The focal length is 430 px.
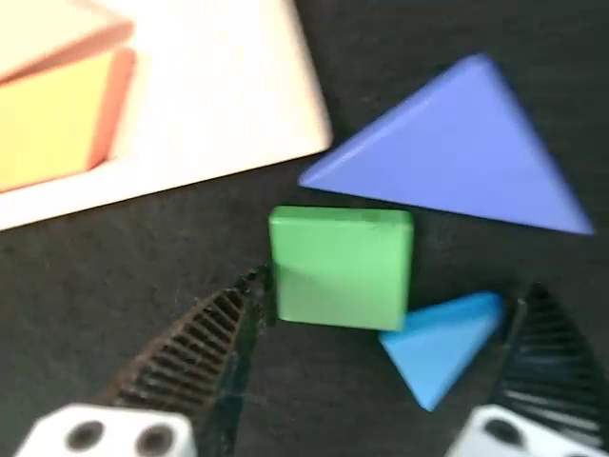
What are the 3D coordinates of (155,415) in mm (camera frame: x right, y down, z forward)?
(-25, 34, 77)

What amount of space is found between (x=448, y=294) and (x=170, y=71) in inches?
4.01

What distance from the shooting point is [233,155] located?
11.6cm

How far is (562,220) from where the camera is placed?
11.1 centimetres

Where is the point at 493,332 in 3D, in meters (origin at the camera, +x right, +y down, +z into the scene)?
(0.062, 0.035, 0.139)

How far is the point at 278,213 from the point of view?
0.394ft

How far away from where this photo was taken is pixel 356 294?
0.13 m

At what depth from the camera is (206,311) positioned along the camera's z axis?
4.23 inches

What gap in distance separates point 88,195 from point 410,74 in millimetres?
96

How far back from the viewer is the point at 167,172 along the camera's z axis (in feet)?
0.40

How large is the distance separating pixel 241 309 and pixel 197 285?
39 mm

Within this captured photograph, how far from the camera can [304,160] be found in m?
0.12

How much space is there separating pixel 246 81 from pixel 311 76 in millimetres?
16

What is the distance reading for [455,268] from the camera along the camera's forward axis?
0.423 ft

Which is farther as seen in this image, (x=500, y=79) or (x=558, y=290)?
(x=558, y=290)

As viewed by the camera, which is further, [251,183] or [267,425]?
[267,425]

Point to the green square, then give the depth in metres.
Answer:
(343, 266), 0.122 metres

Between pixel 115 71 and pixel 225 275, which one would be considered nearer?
pixel 115 71
